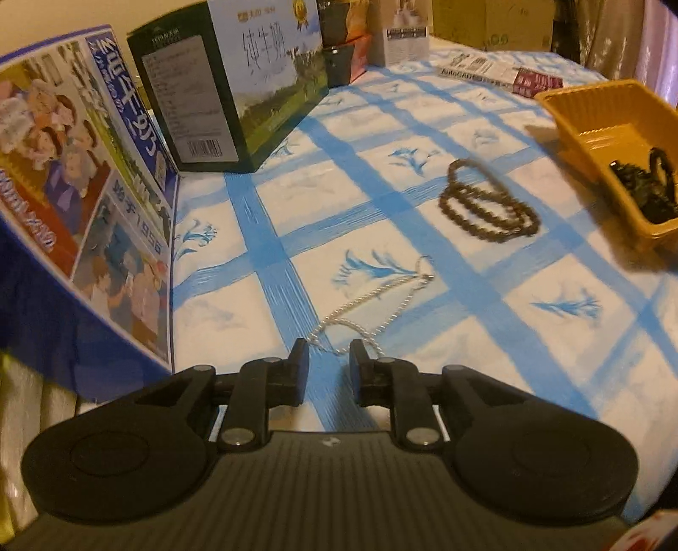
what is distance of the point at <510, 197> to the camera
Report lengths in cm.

26 cm

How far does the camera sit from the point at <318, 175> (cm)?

31 cm

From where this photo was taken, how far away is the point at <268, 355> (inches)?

8 in

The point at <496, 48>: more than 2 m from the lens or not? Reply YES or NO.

NO

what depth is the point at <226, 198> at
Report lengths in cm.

31 cm

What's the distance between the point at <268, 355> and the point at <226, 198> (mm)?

187 mm

